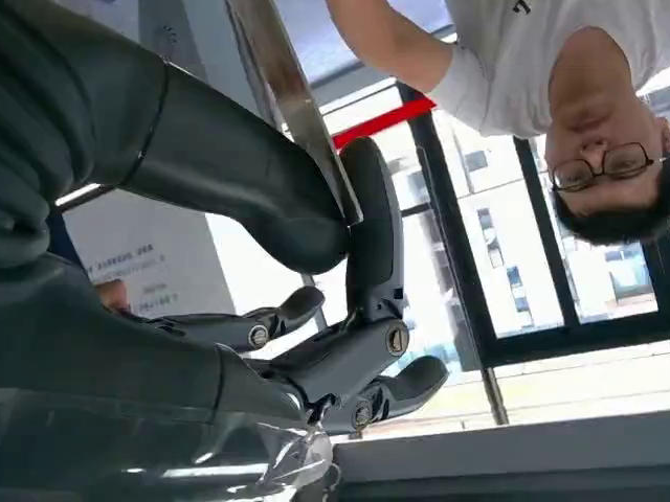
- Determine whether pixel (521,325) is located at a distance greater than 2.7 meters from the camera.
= yes
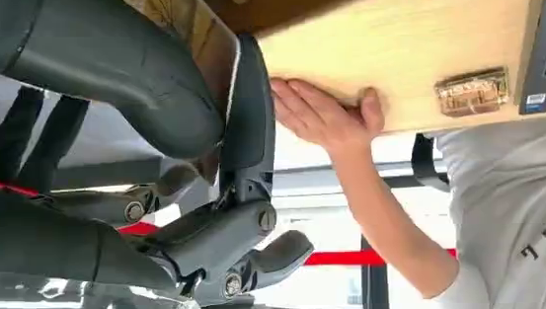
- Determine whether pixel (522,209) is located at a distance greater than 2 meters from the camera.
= no
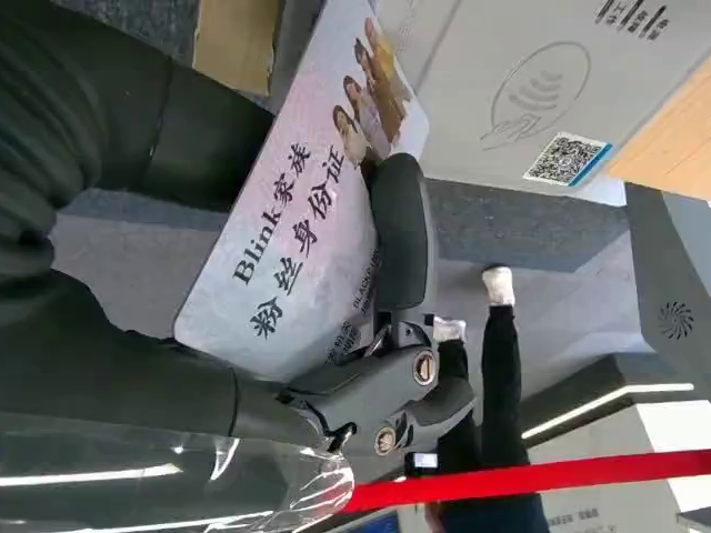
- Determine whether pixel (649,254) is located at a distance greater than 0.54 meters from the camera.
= yes
